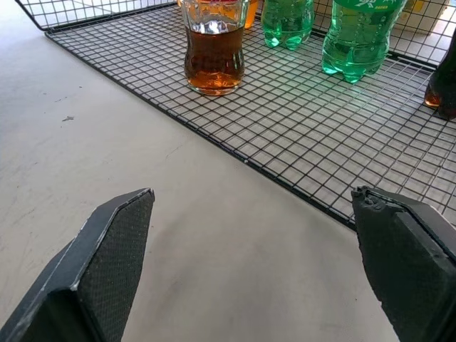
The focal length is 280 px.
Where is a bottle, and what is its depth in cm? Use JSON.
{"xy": [357, 39], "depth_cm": 24.4}
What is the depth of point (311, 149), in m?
0.19
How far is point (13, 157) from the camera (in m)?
0.18
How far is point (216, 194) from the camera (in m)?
0.16
